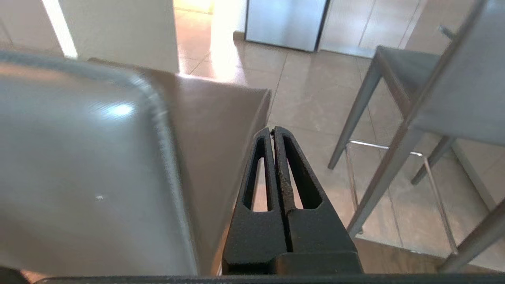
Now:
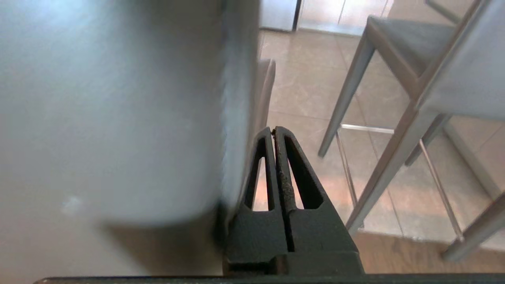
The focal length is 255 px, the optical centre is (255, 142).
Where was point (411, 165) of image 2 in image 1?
[417, 184]
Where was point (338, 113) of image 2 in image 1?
[348, 129]
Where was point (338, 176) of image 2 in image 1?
[344, 187]
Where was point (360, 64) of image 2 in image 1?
[368, 86]
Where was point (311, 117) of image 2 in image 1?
[324, 132]
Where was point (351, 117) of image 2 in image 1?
[363, 135]
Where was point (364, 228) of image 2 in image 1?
[364, 236]
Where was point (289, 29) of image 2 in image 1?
[311, 50]
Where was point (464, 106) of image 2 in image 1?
[446, 126]
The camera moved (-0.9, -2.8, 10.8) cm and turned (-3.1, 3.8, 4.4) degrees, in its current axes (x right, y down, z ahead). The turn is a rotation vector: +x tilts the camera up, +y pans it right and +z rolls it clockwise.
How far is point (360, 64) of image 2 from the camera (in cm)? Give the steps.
In image 1: (368, 86)
Lens distortion: small
Corrected for the turn = (368, 86) rotated by (3.1, -3.8, -4.4) degrees = (345, 65)
Parallax in x = 345 - 360 = -15 px
Pixels from centre = 345 - 255 = 90 px
Depth = (focal length * move right - pixels from centre * move ahead) / parallax = (255 * (-0.9) - 90 * 10.8) / (-15) = (-229.5 - 972) / (-15) = -1201.5 / (-15) = 80.1 cm
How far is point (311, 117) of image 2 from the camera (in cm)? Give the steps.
In image 1: (324, 132)
Lens distortion: small
Corrected for the turn = (324, 132) rotated by (3.1, -3.8, -4.4) degrees = (305, 114)
Parallax in x = 305 - 311 = -6 px, too small to triangulate
Depth ≈ 131.9 cm
